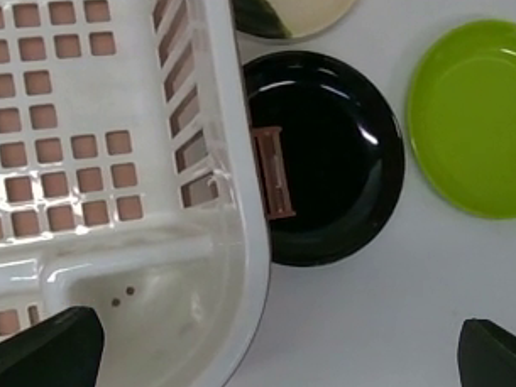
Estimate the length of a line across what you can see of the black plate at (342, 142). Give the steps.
Actual size ≈ 14.5 cm
Edge pixels: (314, 52), (346, 256)
Size in the image = √((346 - 314)² + (256 - 52)²) = 206 px
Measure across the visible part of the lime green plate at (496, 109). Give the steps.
Actual size ≈ 15.0 cm
Edge pixels: (495, 21), (495, 217)
Size in the image = 217 - 21 = 196 px
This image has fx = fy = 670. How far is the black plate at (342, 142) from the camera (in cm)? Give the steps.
Distance = focal length × actual size / size in the image = 670 × 14.5 / 206 = 47.2 cm
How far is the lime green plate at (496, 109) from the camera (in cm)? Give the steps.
Distance = focal length × actual size / size in the image = 670 × 15.0 / 196 = 51.3 cm
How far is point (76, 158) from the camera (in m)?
0.430
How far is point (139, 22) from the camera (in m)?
0.434
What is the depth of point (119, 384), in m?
0.329
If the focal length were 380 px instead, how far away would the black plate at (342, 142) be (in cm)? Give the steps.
Distance = focal length × actual size / size in the image = 380 × 14.5 / 206 = 26.7 cm
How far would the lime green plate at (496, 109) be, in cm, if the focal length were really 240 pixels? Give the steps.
Distance = focal length × actual size / size in the image = 240 × 15.0 / 196 = 18.4 cm
